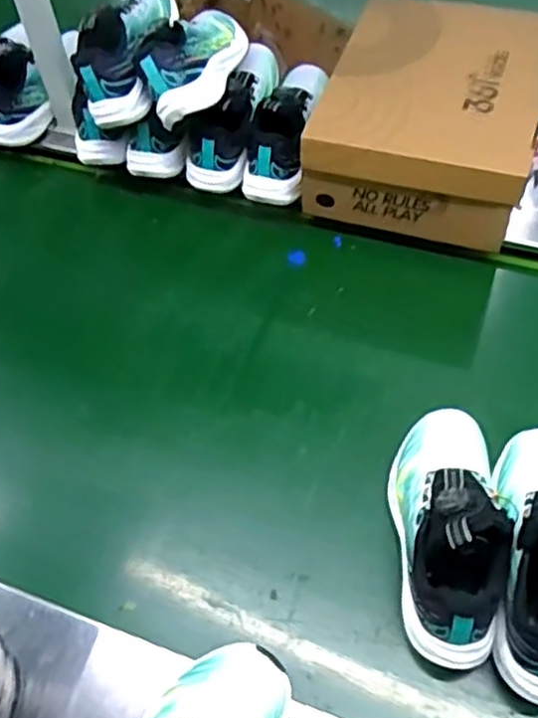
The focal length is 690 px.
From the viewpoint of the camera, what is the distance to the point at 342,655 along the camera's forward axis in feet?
1.985

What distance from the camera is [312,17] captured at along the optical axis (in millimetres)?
1635

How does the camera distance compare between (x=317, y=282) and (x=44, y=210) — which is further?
(x=44, y=210)

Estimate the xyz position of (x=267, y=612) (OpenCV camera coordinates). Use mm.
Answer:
(-2, 234, 632)

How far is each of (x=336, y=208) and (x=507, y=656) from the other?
1.739 ft

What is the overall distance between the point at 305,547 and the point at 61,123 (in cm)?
71.1

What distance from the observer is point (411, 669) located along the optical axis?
59.7 centimetres

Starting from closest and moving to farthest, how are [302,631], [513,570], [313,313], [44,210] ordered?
[513,570], [302,631], [313,313], [44,210]

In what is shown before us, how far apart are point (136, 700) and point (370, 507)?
274mm

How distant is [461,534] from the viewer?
1.741 feet

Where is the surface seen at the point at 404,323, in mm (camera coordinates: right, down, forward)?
(161, -42, 820)

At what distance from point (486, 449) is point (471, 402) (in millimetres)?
74

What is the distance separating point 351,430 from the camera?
726 millimetres

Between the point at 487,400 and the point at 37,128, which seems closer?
the point at 487,400

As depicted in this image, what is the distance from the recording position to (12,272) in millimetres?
864

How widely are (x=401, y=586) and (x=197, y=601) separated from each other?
0.623 feet

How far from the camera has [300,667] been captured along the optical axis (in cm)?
59.6

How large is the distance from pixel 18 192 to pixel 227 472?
54.6 centimetres

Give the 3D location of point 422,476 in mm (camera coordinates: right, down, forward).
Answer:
(142, 109, 637)

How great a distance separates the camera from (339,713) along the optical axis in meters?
0.569

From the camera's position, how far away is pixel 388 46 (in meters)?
0.864

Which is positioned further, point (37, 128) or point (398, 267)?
point (37, 128)

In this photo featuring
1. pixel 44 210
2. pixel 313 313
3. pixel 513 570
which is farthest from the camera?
pixel 44 210
